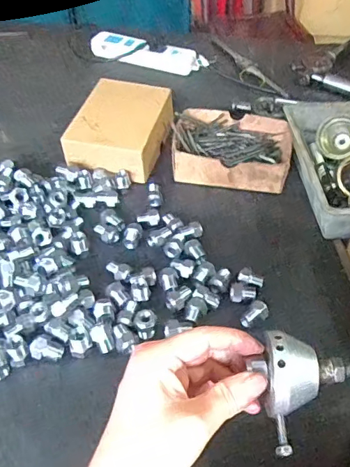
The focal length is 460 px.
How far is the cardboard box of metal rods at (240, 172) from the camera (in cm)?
69.9
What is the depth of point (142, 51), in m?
0.881
